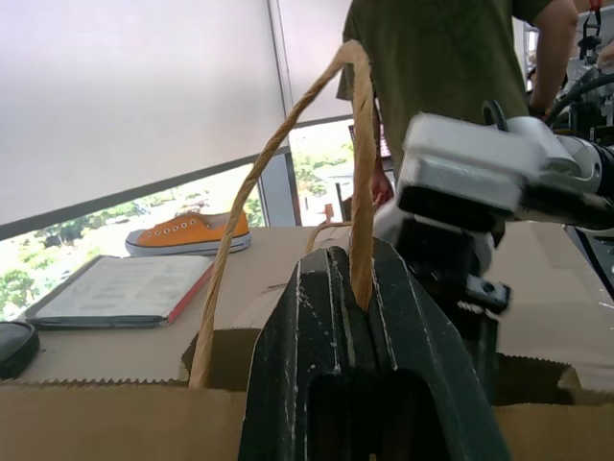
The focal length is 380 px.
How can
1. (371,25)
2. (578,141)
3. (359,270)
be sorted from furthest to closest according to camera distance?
(371,25) > (578,141) > (359,270)

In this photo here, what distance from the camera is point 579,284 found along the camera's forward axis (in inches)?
16.63

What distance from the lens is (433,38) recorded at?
0.895 metres

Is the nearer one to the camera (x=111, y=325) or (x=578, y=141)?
(x=578, y=141)

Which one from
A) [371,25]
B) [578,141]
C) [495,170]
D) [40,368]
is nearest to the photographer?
[495,170]

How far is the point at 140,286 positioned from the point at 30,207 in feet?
1.321

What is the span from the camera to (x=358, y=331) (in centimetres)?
6.1

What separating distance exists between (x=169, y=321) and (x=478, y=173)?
0.424 metres

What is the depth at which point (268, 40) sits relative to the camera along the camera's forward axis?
143.5cm

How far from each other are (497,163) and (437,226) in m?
0.034

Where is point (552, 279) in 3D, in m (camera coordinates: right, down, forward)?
(0.286, 0.055, 0.442)

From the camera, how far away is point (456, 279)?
0.161 metres

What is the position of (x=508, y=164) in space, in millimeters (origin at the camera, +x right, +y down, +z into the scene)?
(81, -27, 152)

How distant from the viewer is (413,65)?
0.913 m

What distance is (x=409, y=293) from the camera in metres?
0.066

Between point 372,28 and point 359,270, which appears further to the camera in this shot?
point 372,28

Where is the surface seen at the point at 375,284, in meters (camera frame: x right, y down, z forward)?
(0.012, 0.009, 0.067)

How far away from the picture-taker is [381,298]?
0.210 feet

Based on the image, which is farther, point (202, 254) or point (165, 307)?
point (202, 254)

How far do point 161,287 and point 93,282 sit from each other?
0.409 ft

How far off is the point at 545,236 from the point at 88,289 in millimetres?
678

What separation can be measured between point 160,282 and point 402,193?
464 millimetres

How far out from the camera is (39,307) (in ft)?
1.713
